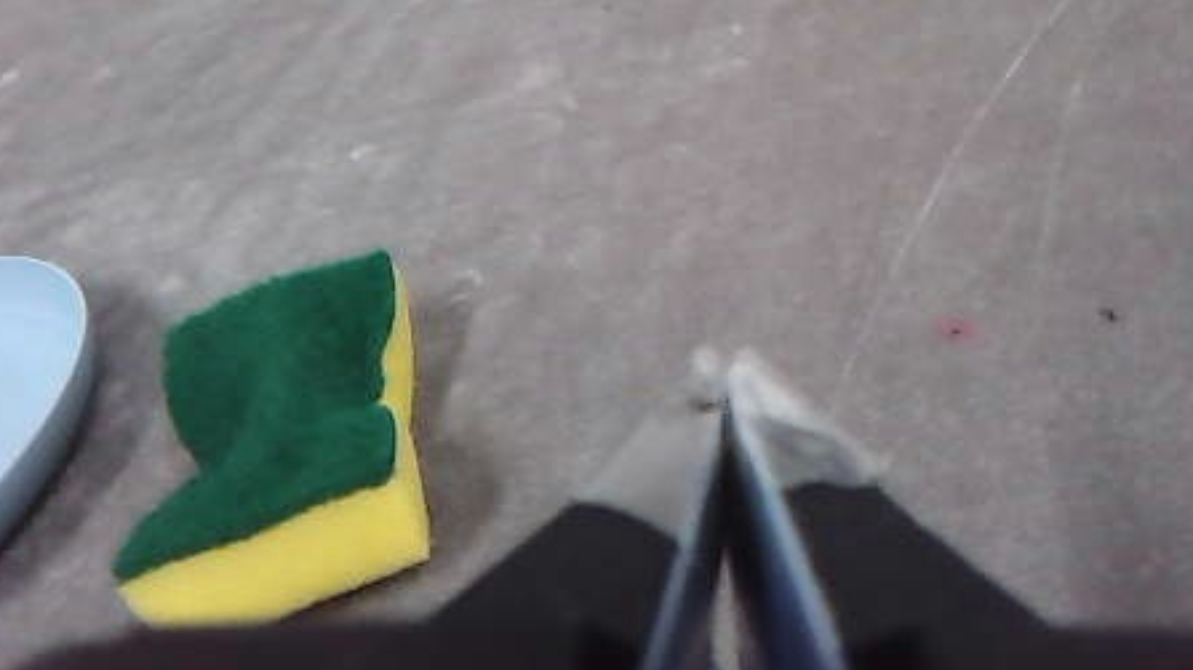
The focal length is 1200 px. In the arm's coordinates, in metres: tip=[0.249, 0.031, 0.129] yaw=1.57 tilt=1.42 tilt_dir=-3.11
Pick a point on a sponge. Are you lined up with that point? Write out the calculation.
Sponge: pixel (281, 441)
Going straight down, the gripper lands: below the picture
Offset right in the picture ≈ -0.131 m
Offset up in the picture ≈ 0.115 m
Picture right, in the arm's axes = (cos(yaw), sin(yaw)) = (cos(1.57), sin(1.57)) = (0.001, 1.000)
Picture up, in the arm's axes = (-sin(yaw), cos(yaw)) = (-1.000, 0.001)
Move = offset right × picture right + offset up × picture up = -0.131 × (0.001, 1.000) + 0.115 × (-1.000, 0.001) = (-0.115, -0.131) m
Target = tip + move = (0.249, 0.031) + (-0.115, -0.131) = (0.134, -0.100) m
Length of the move = √((-0.115)² + (-0.131)²) = 0.174 m
Lined up (within 0.02 m)? 0.174 ≥ 0.02, so no
